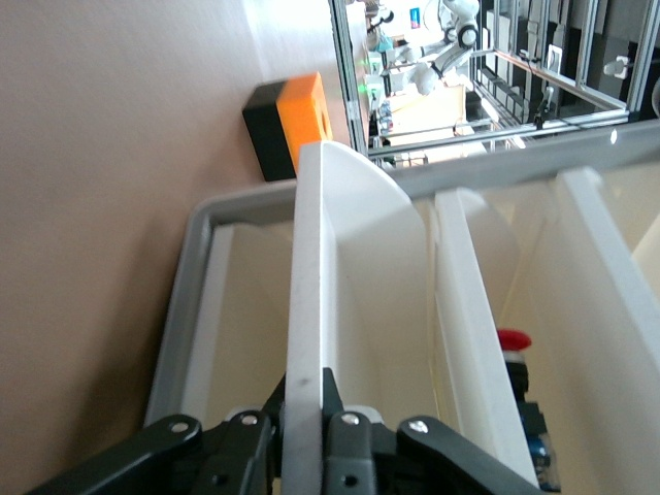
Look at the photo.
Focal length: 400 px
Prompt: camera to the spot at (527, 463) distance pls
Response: 0.144 meters

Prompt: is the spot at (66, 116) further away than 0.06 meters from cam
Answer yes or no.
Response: Yes

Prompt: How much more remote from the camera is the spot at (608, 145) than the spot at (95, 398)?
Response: 0.060 meters

